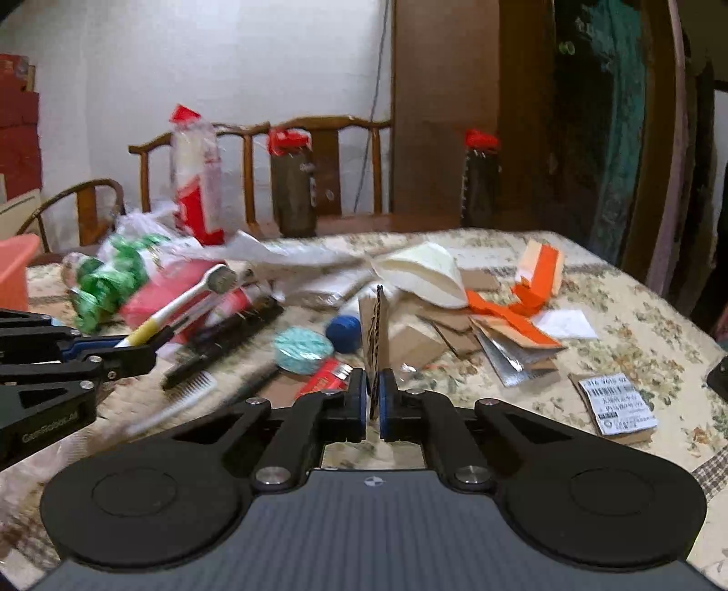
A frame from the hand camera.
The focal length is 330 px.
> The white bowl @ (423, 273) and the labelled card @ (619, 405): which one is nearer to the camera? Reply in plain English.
Going with the labelled card.
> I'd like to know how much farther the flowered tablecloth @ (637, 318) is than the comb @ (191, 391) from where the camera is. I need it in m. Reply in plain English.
0.079 m farther.
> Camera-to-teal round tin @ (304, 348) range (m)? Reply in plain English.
Looks like 0.253 m.
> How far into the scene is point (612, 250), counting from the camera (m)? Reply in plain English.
Roughly 1.015 m from the viewpoint.
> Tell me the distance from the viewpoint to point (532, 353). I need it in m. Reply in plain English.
0.236 m or so.
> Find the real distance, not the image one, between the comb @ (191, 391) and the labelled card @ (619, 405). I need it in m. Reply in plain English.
Just about 0.329 m.
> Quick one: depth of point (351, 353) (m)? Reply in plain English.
Its depth is about 0.275 m.
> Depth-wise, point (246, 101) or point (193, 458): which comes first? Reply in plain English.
Point (193, 458), it seems.
